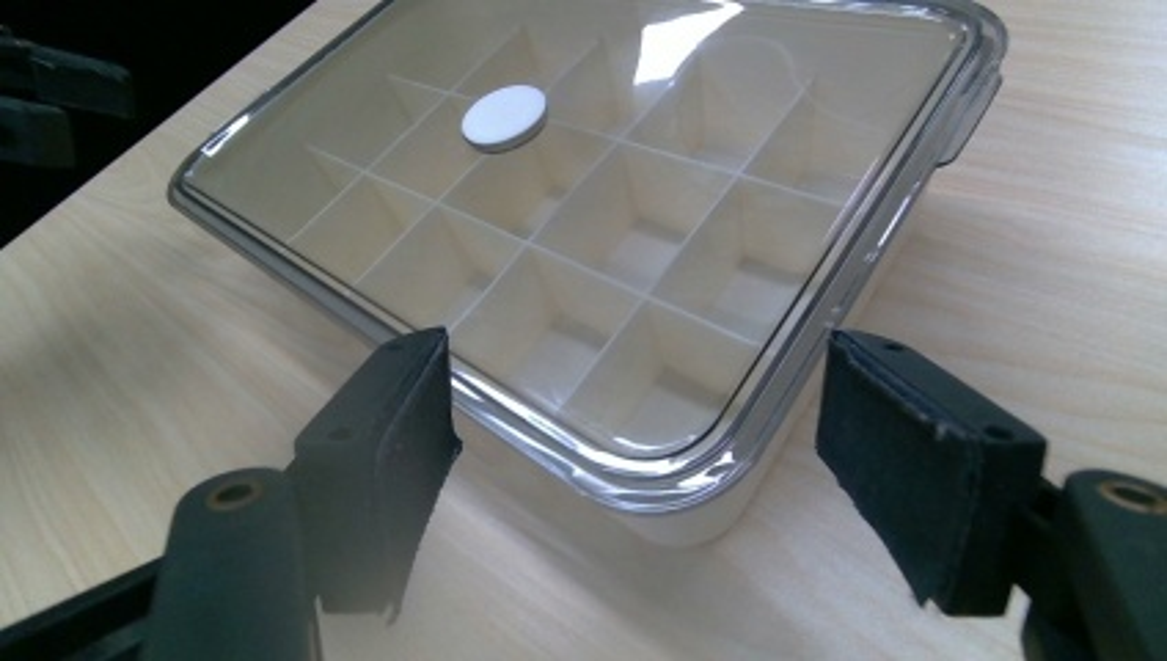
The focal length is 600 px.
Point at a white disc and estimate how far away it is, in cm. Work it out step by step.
Pixel: (502, 117)
Edges: (465, 139), (546, 98)
Size in pixels = √((546 − 465)² + (139 − 98)²) = 91 px
Physical size ≈ 3.5 cm
Depth = focal length × physical size / size in pixels = 600 × 3.5 / 91 = 23.1 cm
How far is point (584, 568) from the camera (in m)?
0.21
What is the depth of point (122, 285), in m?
0.39
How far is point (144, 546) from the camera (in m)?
0.27
